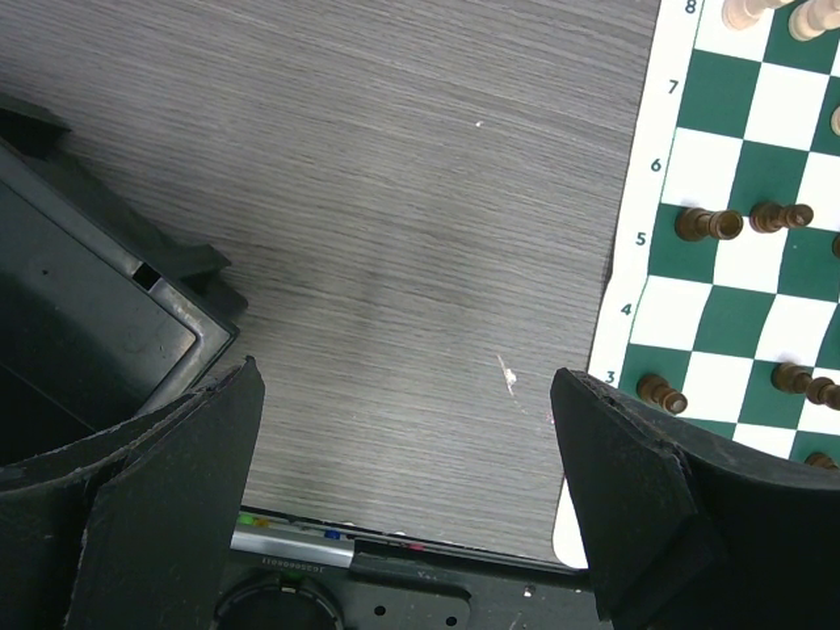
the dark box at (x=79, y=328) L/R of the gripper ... left
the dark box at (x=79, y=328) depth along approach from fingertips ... 0.070 m
